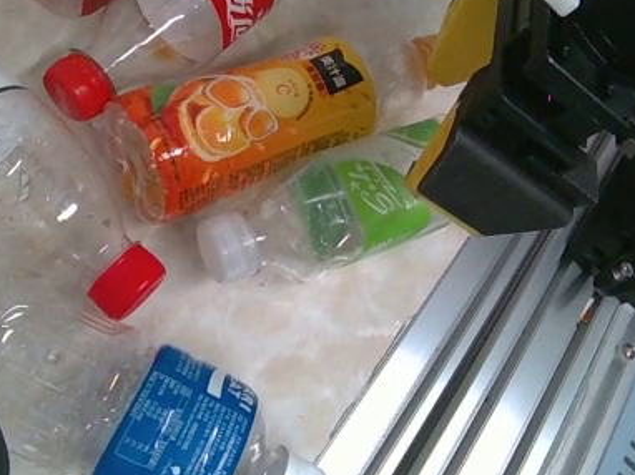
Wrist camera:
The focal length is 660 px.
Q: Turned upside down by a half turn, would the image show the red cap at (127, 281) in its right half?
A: yes
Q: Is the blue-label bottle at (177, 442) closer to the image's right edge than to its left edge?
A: no
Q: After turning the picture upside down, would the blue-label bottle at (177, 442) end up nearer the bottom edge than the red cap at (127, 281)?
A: no
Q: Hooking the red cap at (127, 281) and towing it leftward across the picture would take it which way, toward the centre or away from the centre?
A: away from the centre
